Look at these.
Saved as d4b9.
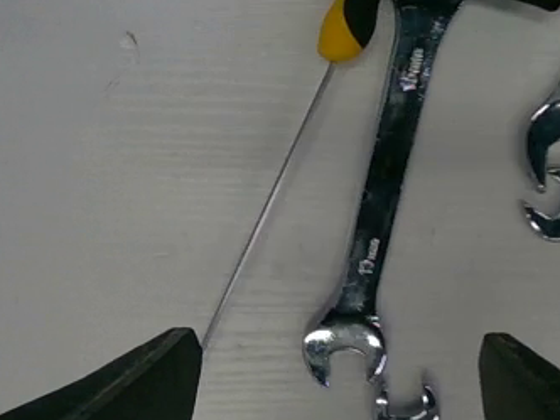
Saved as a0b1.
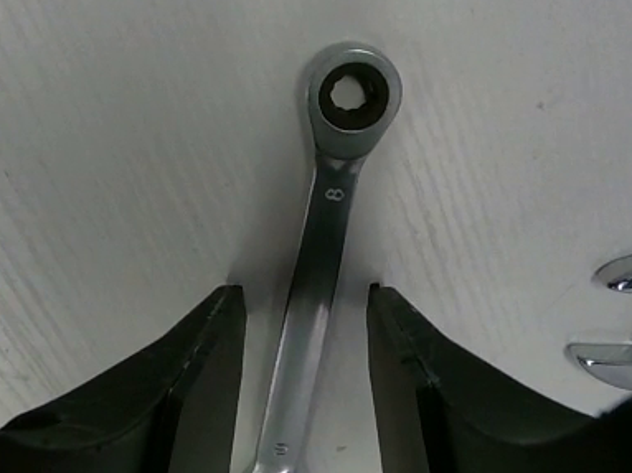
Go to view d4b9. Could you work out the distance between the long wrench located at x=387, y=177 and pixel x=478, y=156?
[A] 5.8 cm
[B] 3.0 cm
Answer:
B
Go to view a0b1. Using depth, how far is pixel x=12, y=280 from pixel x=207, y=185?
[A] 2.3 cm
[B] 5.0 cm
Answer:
B
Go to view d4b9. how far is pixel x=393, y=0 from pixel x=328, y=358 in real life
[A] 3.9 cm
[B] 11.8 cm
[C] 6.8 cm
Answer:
B
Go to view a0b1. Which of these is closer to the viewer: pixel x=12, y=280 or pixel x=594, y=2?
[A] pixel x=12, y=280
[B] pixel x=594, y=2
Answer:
B
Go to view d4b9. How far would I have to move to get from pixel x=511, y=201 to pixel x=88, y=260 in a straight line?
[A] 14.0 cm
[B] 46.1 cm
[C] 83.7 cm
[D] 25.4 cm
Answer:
A
